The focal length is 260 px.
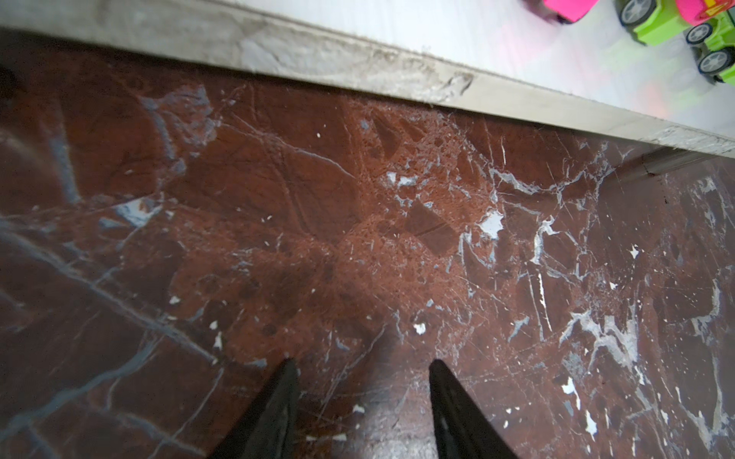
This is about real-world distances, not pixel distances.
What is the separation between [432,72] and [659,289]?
11.09 inches

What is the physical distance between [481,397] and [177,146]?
174 mm

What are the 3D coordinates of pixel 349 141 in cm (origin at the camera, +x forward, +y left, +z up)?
(13.3, 0.9, 4.2)

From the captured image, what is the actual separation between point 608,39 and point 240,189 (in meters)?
0.19

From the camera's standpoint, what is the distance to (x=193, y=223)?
0.323ft

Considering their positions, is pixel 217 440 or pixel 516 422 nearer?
pixel 217 440

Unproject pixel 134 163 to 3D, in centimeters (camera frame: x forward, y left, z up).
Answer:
(9.6, 8.6, 2.3)

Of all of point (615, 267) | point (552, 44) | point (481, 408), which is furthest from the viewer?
point (615, 267)

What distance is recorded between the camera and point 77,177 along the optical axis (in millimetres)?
89

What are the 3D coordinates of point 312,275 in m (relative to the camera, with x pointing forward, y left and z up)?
(0.111, 0.023, -0.019)

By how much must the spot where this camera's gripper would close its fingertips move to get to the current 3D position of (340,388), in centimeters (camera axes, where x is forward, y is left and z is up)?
(1.1, 1.0, -1.0)

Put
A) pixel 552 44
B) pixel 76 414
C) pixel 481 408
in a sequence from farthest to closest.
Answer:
pixel 481 408 → pixel 552 44 → pixel 76 414

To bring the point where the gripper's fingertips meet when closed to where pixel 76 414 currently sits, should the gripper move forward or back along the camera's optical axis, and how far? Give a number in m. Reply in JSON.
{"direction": "back", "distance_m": 0.018}

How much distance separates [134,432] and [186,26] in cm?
10.8

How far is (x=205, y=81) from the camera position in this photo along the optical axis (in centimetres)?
11.2

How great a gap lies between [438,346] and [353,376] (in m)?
0.04

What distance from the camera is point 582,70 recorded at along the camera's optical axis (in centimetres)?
10.7

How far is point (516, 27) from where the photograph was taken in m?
0.10

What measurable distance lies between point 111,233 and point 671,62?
11.63 inches

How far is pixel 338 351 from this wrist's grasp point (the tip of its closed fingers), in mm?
18

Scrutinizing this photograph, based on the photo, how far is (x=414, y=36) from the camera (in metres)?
0.07

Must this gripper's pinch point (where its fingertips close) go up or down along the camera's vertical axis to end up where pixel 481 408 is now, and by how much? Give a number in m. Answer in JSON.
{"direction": "down", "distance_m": 0.032}

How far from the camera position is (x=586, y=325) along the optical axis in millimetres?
171

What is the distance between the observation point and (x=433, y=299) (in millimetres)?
131

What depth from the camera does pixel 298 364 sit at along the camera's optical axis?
101 mm

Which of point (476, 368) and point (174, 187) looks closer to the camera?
point (174, 187)
